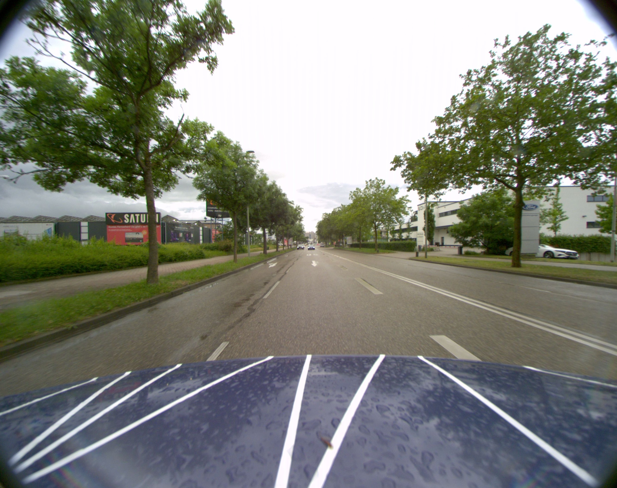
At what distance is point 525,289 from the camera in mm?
7699

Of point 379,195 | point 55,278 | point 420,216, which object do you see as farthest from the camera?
point 420,216

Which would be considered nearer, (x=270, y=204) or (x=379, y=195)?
(x=270, y=204)

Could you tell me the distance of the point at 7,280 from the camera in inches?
319

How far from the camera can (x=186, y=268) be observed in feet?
48.3

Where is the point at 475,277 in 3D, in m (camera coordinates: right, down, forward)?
(8.03, 1.52, 10.47)

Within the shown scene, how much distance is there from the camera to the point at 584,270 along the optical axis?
1130cm

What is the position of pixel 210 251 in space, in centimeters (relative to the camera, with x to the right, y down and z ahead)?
(-1314, 73, 2873)

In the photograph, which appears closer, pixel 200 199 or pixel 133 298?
pixel 133 298

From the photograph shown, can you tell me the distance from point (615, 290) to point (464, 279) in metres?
4.29

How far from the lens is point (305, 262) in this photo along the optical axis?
63.7ft

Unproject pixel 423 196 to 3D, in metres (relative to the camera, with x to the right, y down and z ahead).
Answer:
(7.83, -3.41, 14.95)

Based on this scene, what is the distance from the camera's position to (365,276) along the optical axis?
410 inches

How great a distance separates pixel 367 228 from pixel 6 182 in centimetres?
5063

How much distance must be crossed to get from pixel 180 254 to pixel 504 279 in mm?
21927

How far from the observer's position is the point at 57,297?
7.01m

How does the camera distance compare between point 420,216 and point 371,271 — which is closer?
point 371,271

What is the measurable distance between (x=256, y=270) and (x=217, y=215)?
22578 millimetres

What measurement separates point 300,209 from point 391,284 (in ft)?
101

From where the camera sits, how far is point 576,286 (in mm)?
8466

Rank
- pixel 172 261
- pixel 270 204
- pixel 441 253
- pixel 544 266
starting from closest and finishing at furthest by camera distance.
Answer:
pixel 544 266
pixel 172 261
pixel 270 204
pixel 441 253

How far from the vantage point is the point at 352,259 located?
2097 cm

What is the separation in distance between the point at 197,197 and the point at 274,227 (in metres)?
14.7
